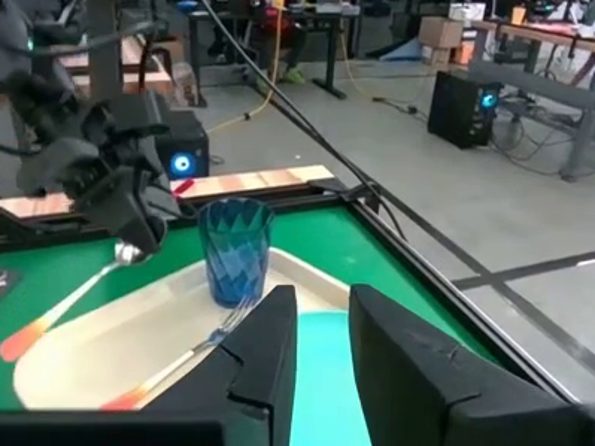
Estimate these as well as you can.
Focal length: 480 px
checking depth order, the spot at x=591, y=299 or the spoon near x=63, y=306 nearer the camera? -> the spoon near x=63, y=306
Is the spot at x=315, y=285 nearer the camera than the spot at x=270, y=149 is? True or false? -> true
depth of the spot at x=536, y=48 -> 3.53m
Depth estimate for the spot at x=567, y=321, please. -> 1.96m
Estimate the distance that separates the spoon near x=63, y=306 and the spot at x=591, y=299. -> 2.18m
